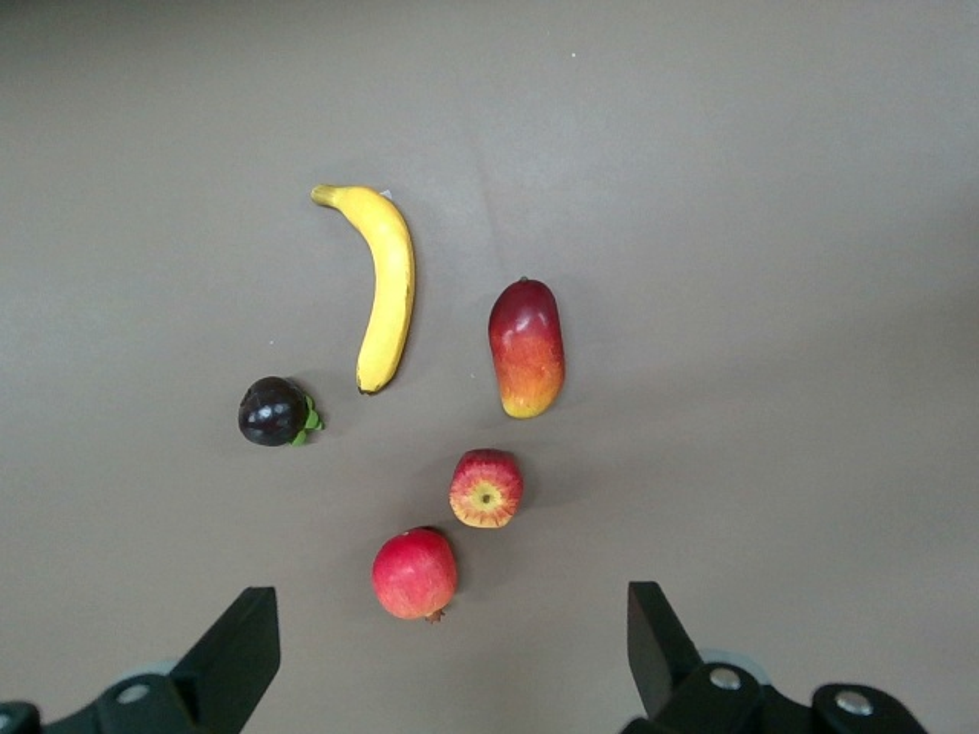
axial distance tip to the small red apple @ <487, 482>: 13.5 in
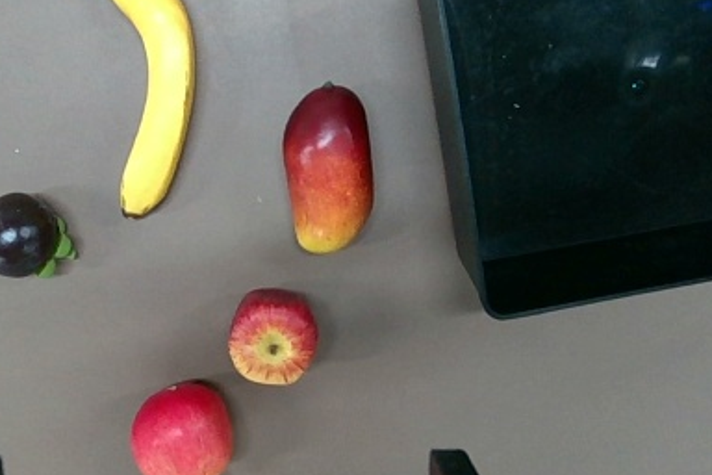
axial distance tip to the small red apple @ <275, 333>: 13.5 in
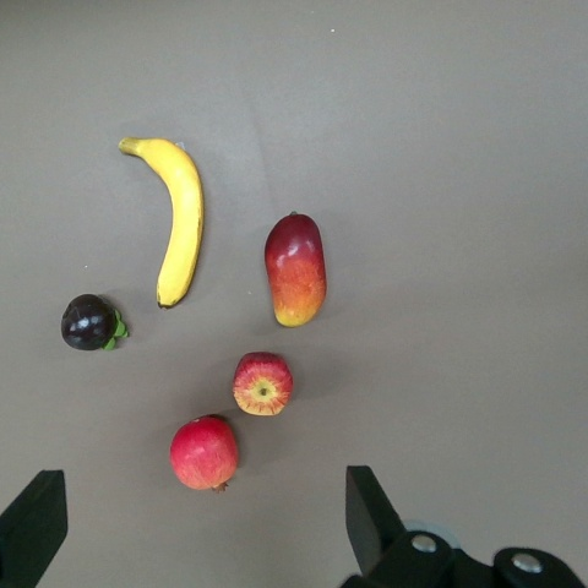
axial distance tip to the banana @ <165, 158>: 14.1 in
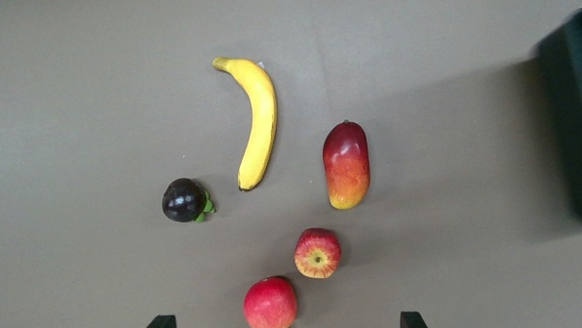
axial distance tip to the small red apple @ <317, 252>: 13.7 in
